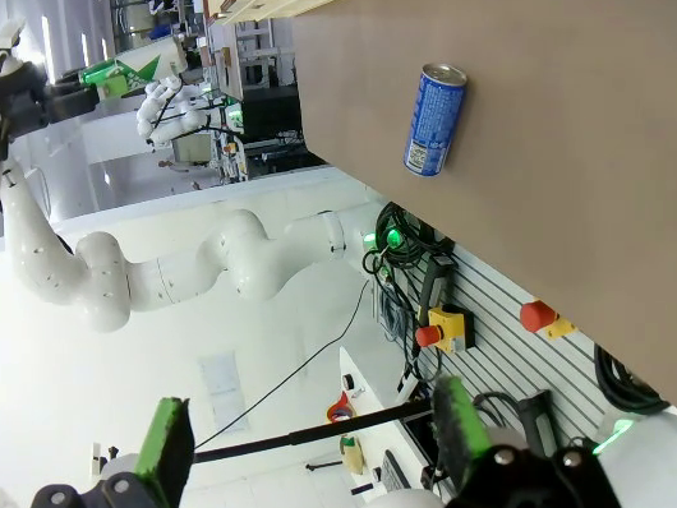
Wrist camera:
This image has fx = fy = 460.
From the viewpoint of this photo, the blue can at pixel (434,118) is 0.50 m away.
In camera coordinates, the spot at pixel (10,341) has a depth of 1.73 m.
The range from the camera to the spot at pixel (654,261) is 0.31 m.
The camera sees the spot at pixel (251,285) at a depth of 0.92 m.
The distance between the lens and the spot at pixel (580,104) is 0.34 m.
